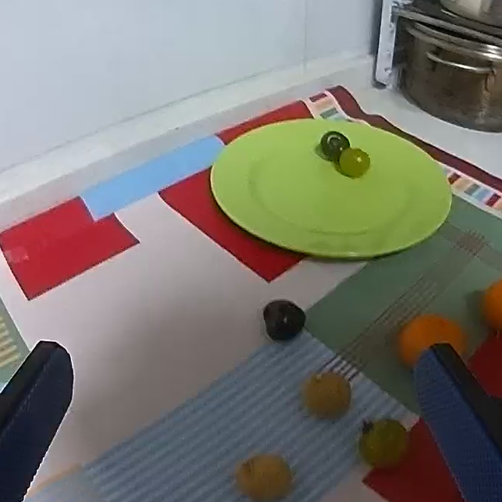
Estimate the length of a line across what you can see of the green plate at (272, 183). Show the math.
Actual span ≈ 21.8 cm
Edge pixels: (211, 180), (450, 198)
Span in pixels = sqrt((450 - 211)^2 + (198 - 180)^2) = 240 px
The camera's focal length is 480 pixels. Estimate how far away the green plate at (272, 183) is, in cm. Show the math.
Distance from the camera = focal length * actual span / span in pixels = 480 * 21.8 / 240 = 43.6 cm
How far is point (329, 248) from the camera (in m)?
0.361
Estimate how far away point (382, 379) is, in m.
0.284
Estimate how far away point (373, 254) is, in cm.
35.1
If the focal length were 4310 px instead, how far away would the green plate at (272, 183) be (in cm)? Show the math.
Distance from the camera = focal length * actual span / span in pixels = 4310 * 21.8 / 240 = 391.5 cm
